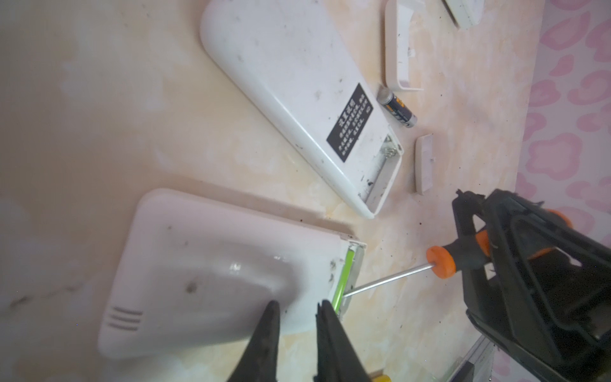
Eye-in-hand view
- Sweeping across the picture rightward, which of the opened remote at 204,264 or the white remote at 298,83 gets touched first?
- the opened remote
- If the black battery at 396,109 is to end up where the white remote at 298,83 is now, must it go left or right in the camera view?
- left
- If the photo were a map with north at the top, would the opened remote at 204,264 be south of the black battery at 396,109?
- yes
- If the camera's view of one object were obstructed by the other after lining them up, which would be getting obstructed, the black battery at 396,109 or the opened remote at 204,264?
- the black battery
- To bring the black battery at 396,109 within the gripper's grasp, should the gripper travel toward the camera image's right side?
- yes
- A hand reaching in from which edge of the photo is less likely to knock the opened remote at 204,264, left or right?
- right
